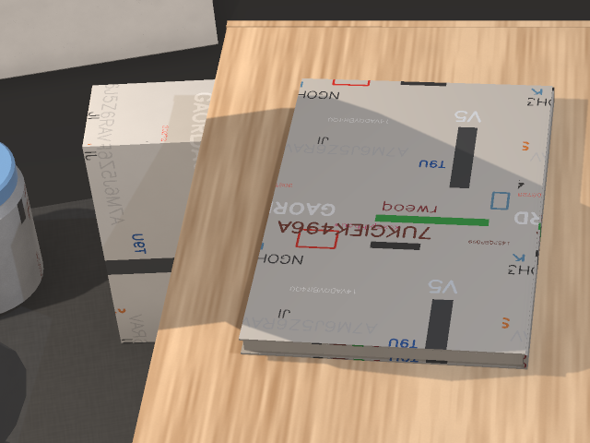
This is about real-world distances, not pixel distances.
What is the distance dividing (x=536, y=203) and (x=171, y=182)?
29.8 cm

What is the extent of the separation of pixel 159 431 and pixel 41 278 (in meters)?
0.459

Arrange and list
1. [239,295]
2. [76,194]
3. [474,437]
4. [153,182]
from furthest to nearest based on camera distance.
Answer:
[76,194] → [153,182] → [239,295] → [474,437]

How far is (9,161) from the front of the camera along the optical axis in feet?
4.466

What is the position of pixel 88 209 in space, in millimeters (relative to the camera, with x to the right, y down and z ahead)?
(-147, -9, 1476)

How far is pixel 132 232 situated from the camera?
1.304m

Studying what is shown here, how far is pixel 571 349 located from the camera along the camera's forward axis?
0.991 metres

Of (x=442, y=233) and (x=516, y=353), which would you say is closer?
(x=516, y=353)

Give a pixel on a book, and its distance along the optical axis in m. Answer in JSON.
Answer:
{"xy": [405, 225], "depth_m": 1.050}

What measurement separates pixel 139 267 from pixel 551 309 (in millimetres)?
385

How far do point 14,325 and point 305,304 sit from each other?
0.428 m

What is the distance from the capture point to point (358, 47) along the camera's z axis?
1182 millimetres

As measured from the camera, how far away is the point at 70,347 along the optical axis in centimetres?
137.3

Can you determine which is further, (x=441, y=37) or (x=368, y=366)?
(x=441, y=37)

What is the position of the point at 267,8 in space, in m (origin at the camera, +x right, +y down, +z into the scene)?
(-0.036, -0.284, 2.760)

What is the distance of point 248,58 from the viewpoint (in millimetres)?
1183

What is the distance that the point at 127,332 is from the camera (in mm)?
1364

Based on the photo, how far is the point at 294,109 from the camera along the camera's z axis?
114.5 centimetres
